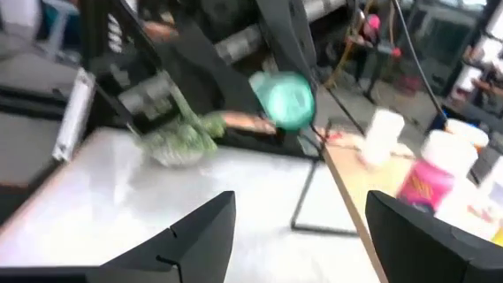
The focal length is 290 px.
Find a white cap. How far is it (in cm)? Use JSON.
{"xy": [448, 151], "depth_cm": 22.4}
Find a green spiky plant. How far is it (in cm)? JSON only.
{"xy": [178, 144], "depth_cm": 42.3}
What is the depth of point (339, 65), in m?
4.170
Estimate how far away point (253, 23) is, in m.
0.191
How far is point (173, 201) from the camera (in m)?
0.417
